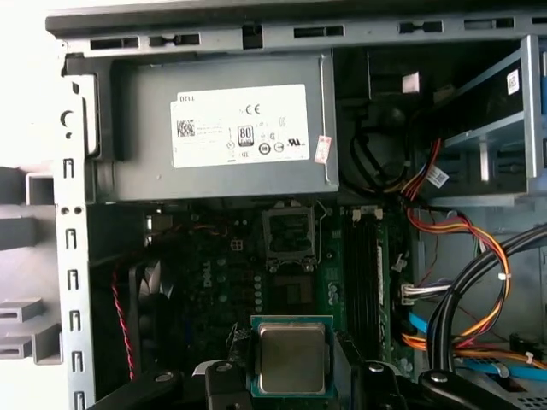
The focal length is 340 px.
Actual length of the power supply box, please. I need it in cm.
12.5 centimetres
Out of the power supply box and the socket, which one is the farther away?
the socket
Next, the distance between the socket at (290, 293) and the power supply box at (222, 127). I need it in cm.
19.7 centimetres
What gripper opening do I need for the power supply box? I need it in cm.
7.9 centimetres
